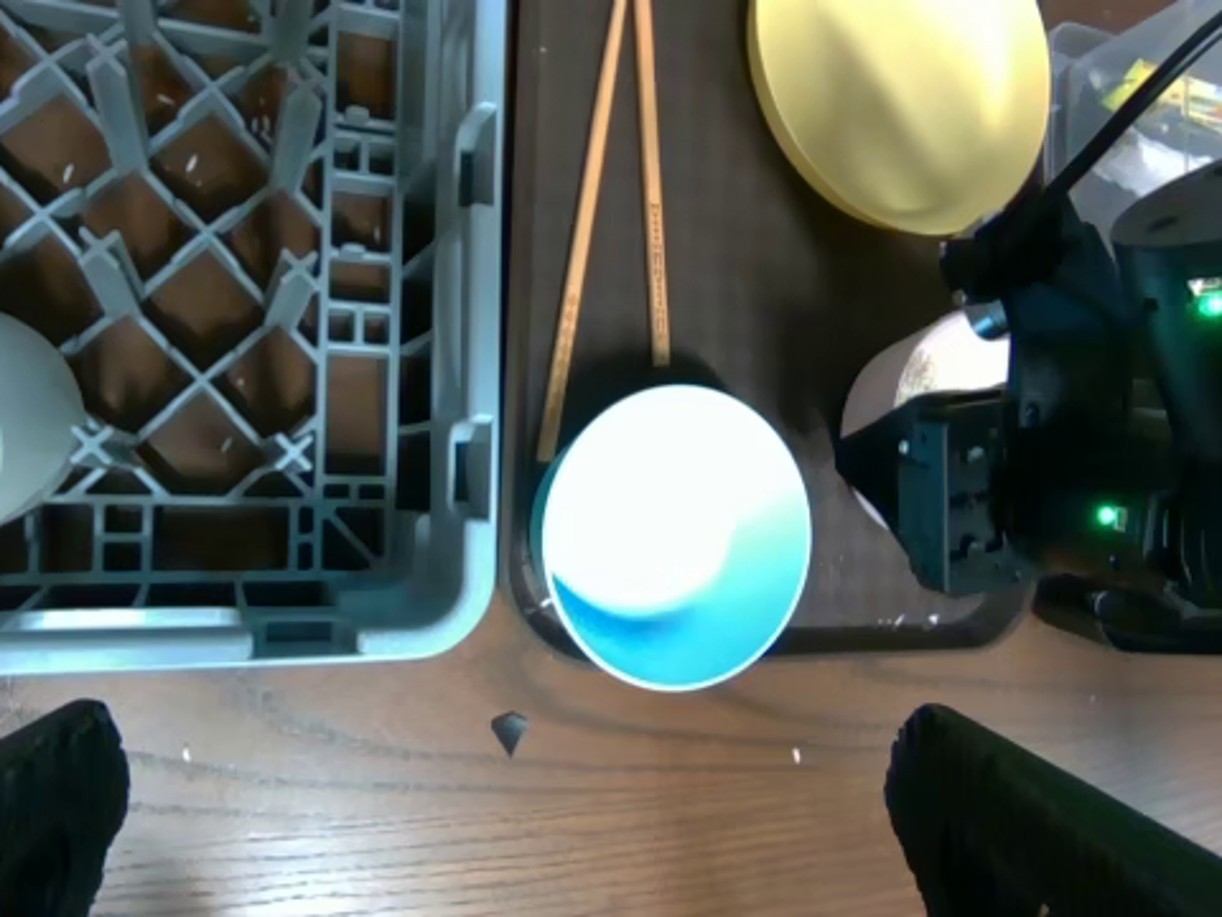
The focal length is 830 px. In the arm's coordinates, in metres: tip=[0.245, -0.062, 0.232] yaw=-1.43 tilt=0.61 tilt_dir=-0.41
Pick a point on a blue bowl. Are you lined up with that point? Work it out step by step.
Blue bowl: pixel (678, 533)
Where the gripper would land, going straight down: (288, 581)
Offset right in the picture: about 0.169 m
Offset up in the picture: about 0.016 m
Picture right, in the arm's axes = (cos(yaw), sin(yaw)) = (cos(-1.43), sin(-1.43)) = (0.140, -0.990)
Picture up, in the arm's axes = (-sin(yaw), cos(yaw)) = (0.990, 0.140)
Move = offset right * picture right + offset up * picture up = 0.169 * (0.140, -0.990) + 0.016 * (0.990, 0.140) = (0.040, -0.165) m
Goal = tip + move = (0.245, -0.062) + (0.040, -0.165) = (0.285, -0.227) m
Length of the move = sqrt(0.040^2 + (-0.165)^2) = 0.170 m
Lined up (within 0.02 m)? 0.170 >= 0.02, so no
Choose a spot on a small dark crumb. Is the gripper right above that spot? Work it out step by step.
Small dark crumb: pixel (510, 734)
Where the gripper would land, going straight down: (288, 581)
Offset right in the picture: about 0.095 m
Offset up in the picture: about -0.069 m
Picture right, in the arm's axes = (cos(yaw), sin(yaw)) = (cos(-1.43), sin(-1.43)) = (0.140, -0.990)
Picture up, in the arm's axes = (-sin(yaw), cos(yaw)) = (0.990, 0.140)
Move = offset right * picture right + offset up * picture up = 0.095 * (0.140, -0.990) + (-0.069) * (0.990, 0.140) = (-0.055, -0.104) m
Goal = tip + move = (0.245, -0.062) + (-0.055, -0.104) = (0.190, -0.166) m
Length of the move = sqrt((-0.055)^2 + (-0.104)^2) = 0.118 m
Lined up (within 0.02 m)? 0.118 >= 0.02, so no
